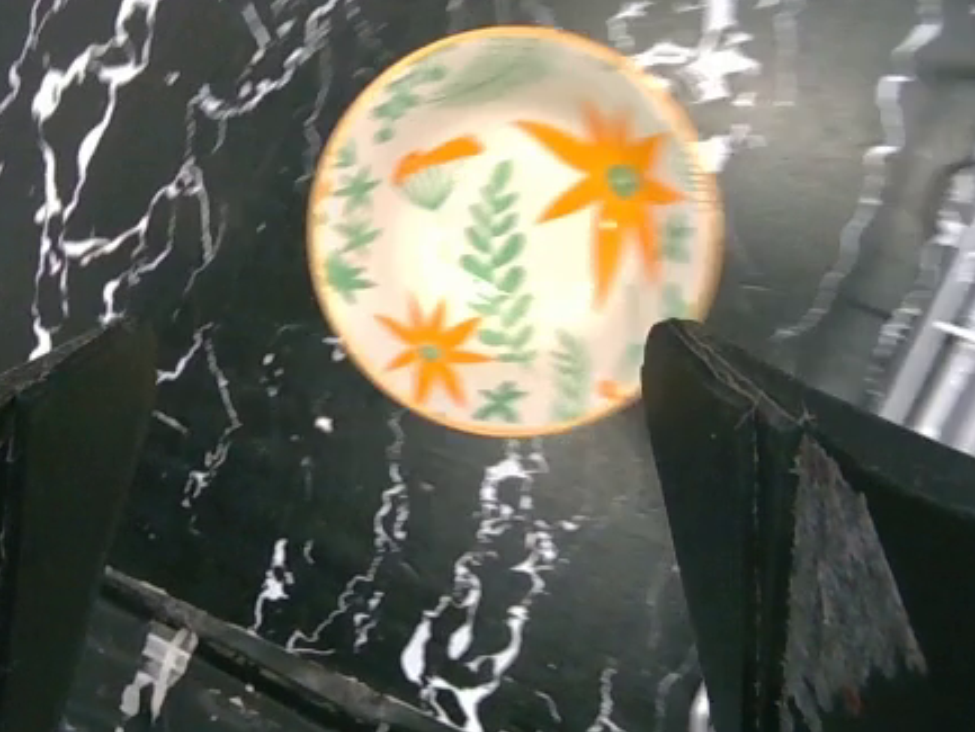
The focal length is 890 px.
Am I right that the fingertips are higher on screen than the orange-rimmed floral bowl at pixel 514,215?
no
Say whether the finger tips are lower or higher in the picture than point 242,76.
lower
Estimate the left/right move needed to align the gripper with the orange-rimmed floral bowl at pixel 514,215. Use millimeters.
right by 33 millimeters
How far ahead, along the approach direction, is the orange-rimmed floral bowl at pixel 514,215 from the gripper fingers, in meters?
0.117 meters
